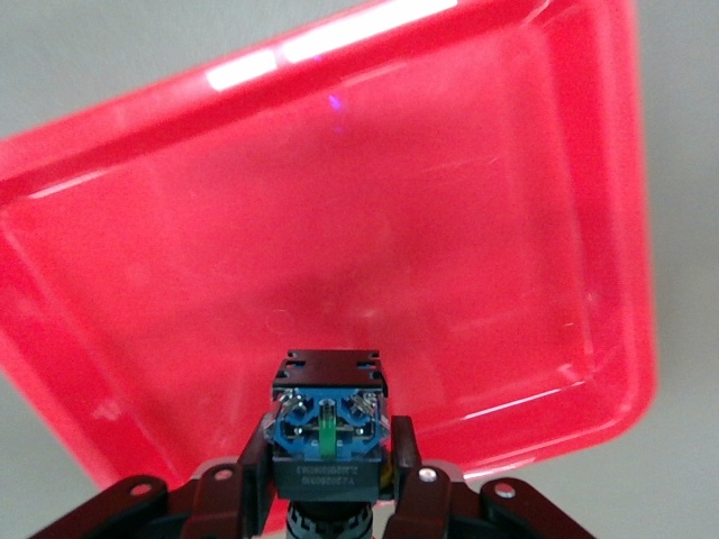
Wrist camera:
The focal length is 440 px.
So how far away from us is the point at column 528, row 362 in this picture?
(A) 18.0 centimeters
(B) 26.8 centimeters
B
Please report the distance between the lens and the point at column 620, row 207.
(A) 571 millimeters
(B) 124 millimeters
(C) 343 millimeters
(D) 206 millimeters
D
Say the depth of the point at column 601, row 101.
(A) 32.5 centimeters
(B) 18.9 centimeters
B
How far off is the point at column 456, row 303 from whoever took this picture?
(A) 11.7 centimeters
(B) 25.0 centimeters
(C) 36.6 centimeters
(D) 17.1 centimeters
B
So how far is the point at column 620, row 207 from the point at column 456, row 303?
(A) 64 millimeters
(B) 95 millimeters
B
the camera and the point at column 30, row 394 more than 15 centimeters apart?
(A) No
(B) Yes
B
